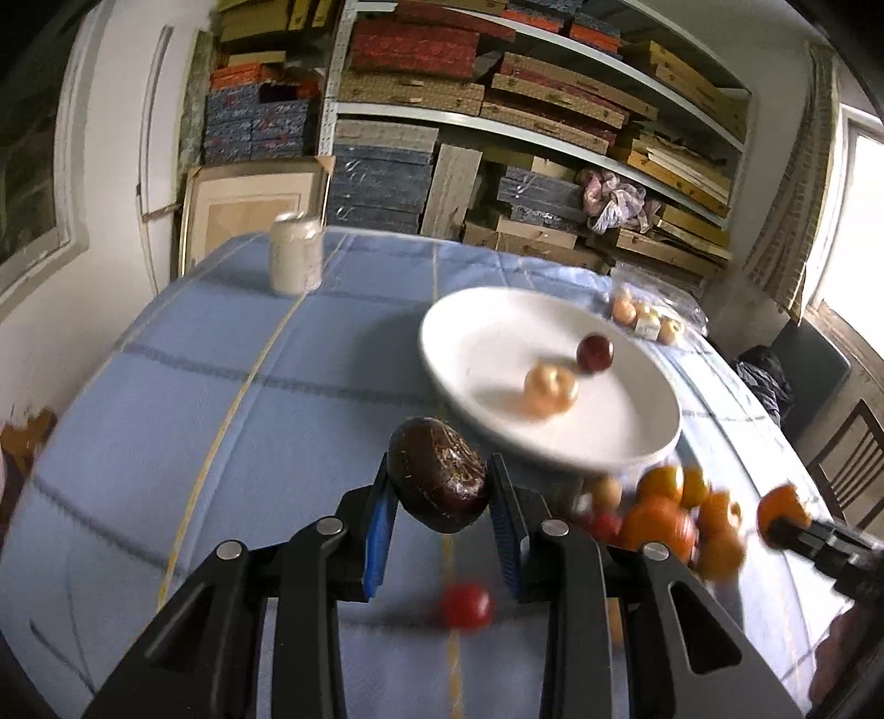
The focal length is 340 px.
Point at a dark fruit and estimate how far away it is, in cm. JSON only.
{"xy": [437, 478], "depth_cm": 10.3}
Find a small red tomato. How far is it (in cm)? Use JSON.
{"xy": [468, 608], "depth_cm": 13.0}
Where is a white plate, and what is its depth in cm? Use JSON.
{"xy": [483, 338], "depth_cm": 33.7}
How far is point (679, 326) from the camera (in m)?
0.456
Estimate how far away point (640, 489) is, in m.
0.206
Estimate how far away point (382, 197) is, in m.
1.164
